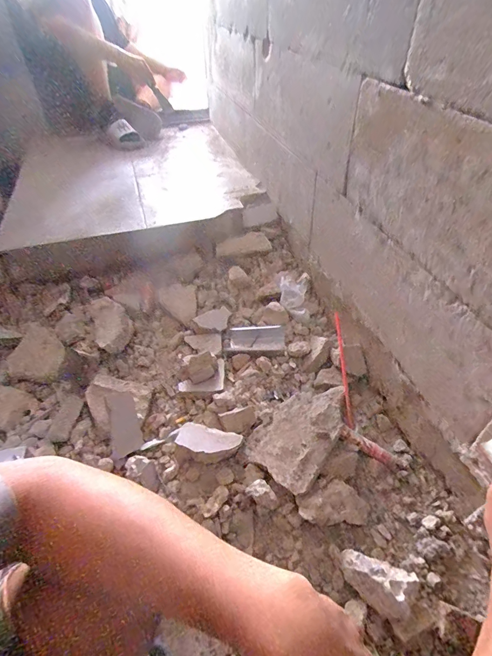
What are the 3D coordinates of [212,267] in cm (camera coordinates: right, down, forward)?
(-9.6, -17.1, 103.7)

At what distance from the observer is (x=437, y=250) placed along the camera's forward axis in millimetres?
511

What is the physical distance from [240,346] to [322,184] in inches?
16.64

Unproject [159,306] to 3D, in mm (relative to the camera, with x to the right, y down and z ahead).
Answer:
(-243, -59, 1025)

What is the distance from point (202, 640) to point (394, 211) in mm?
724

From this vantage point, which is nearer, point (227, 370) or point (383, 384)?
point (383, 384)

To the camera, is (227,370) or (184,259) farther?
(184,259)

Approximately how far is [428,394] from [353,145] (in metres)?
0.46

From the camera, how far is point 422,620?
49.4 cm

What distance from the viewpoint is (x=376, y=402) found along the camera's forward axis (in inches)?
28.90

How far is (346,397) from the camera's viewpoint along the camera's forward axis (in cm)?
74.8

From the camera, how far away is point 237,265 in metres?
1.03

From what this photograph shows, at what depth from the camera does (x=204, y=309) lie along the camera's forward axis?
1.03 metres

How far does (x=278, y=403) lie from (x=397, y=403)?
0.24 metres

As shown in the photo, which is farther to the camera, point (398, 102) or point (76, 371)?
point (76, 371)

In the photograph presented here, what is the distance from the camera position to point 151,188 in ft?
3.70

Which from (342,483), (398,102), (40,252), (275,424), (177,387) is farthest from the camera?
(40,252)

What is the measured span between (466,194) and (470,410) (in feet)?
0.96

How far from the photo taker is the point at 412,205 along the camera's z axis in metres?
0.55

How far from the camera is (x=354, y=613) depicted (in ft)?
1.72

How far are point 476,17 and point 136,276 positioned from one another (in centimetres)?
88.7

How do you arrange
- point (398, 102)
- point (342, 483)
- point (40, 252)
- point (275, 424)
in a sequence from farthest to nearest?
point (40, 252) > point (275, 424) > point (342, 483) > point (398, 102)

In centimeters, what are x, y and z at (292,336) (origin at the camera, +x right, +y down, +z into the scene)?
(12.2, 2.4, 93.8)
